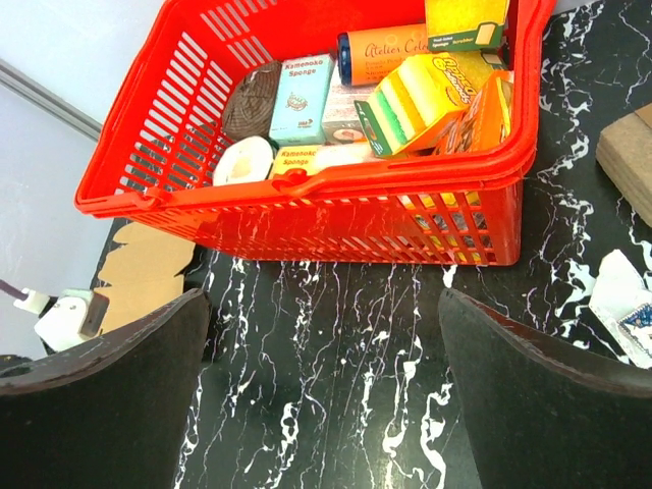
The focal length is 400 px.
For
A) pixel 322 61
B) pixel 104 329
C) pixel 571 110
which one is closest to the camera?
pixel 571 110

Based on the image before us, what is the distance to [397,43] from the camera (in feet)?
1.38

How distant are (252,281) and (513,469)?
20.32 inches

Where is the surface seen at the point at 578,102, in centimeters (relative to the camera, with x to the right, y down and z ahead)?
(27.7, -16.4, 44.0)

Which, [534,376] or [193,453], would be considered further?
[193,453]

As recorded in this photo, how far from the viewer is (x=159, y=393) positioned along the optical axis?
4.07 inches

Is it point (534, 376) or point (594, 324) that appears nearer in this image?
point (534, 376)

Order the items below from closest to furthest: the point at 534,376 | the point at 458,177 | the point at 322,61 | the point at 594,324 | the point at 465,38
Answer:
1. the point at 534,376
2. the point at 458,177
3. the point at 594,324
4. the point at 465,38
5. the point at 322,61

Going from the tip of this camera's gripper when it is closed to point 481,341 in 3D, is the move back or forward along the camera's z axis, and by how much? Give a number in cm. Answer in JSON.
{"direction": "back", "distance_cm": 4.1}

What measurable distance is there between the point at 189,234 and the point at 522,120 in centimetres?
38.1

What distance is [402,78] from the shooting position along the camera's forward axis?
1.293 ft

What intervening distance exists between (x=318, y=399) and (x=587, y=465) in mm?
421

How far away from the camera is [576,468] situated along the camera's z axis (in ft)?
0.23

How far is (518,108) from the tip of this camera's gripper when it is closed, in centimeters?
14.5

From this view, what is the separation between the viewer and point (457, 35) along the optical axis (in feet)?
1.26

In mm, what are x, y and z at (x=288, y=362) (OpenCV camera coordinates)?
(-52, 142, 500)

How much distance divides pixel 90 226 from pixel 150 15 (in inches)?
18.38

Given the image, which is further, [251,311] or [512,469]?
[251,311]

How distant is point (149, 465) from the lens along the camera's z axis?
9.8 centimetres

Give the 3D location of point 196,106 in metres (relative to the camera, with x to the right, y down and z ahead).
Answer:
(-0.182, -0.194, 0.539)

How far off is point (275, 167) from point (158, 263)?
34.5 centimetres

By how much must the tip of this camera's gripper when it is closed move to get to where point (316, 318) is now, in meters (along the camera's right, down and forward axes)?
(-0.016, 0.068, 0.355)

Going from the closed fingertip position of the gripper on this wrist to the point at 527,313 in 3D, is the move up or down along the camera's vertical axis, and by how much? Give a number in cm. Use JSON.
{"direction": "down", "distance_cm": 4.3}

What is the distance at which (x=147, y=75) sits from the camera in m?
0.48

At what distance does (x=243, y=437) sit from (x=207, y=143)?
1.293ft

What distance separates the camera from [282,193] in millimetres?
276

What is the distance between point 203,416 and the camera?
1.754ft
